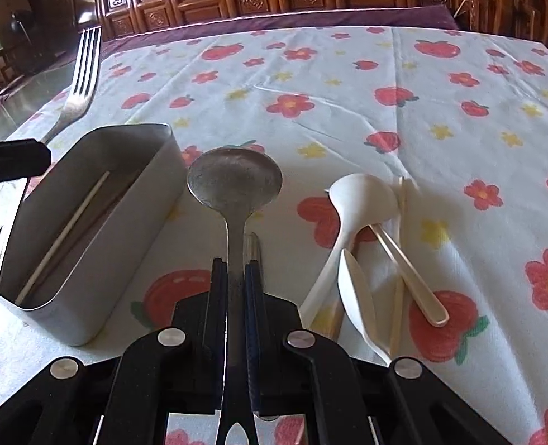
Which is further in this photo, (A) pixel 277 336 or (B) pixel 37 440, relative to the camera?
(A) pixel 277 336

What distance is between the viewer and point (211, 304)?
0.096 meters

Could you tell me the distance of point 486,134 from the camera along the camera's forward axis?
29.8cm

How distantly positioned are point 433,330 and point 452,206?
4.21 inches

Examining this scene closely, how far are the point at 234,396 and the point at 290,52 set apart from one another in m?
0.535

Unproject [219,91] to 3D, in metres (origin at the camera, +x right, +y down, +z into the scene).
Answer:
(-0.074, -0.182, 0.449)

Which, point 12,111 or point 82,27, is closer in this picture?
point 12,111

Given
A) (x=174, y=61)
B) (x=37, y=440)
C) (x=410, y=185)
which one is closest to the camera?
(x=37, y=440)

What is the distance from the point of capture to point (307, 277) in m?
0.231

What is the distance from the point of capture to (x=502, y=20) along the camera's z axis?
0.504 m

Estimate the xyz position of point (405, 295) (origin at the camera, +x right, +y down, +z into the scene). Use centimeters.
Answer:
(8.5, 4.8, 20.8)

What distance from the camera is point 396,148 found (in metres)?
0.306

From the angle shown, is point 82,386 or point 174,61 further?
point 174,61

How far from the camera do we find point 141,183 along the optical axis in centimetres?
24.9

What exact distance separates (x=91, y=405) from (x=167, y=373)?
0.068 feet

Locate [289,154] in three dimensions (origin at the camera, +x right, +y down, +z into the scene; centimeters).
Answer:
(1.5, -6.5, 32.6)

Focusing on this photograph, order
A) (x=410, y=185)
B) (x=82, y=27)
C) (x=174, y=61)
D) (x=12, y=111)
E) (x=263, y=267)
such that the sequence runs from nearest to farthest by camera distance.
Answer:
(x=263, y=267)
(x=410, y=185)
(x=174, y=61)
(x=12, y=111)
(x=82, y=27)

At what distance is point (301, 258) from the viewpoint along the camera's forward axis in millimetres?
242

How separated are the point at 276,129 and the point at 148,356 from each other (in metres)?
0.316

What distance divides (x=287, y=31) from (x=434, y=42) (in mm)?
281

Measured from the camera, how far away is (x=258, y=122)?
1.228 ft

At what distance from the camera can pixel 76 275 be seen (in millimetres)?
192

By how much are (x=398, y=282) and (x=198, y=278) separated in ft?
0.454
